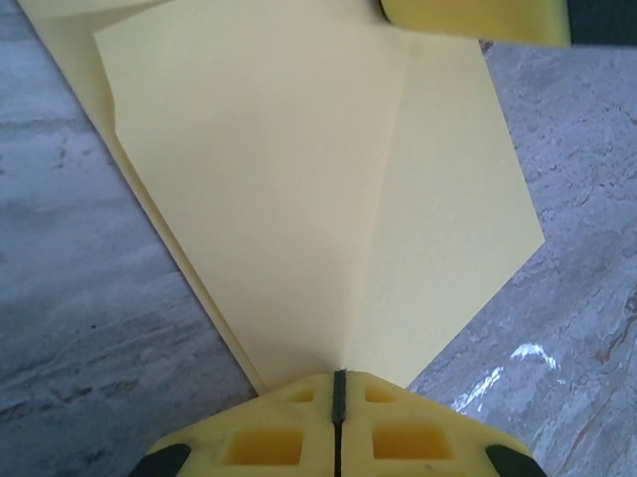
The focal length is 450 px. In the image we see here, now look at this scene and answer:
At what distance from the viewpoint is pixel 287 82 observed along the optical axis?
8.8 centimetres

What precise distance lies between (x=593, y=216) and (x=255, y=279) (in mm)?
125

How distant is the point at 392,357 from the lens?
0.344ft

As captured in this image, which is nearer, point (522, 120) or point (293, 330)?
point (293, 330)

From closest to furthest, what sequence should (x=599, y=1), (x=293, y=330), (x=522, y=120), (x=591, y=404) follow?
(x=599, y=1) → (x=293, y=330) → (x=522, y=120) → (x=591, y=404)

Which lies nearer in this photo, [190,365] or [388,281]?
[190,365]

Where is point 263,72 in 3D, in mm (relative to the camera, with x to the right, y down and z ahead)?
(-11, -32, 86)

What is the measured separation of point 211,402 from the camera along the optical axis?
83 mm

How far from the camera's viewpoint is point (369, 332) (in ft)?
0.332

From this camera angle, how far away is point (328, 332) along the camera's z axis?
9.6 centimetres

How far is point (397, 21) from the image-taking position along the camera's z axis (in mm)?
94

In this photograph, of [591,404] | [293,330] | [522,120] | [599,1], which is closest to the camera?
[599,1]

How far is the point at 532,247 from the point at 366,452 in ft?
0.312

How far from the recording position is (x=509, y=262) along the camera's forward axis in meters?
0.127

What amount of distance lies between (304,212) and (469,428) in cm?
4.9

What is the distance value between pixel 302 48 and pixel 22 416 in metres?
0.079

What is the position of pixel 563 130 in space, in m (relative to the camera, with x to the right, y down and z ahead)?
(0.078, -0.034, 0.139)

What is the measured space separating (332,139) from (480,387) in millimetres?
79

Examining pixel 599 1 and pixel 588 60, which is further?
pixel 588 60

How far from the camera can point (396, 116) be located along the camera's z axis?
0.103m

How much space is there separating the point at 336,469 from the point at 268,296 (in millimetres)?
36

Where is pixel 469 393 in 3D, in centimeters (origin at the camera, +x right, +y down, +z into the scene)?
(4.0, 4.1, 12.0)

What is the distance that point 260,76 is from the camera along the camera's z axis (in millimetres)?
85
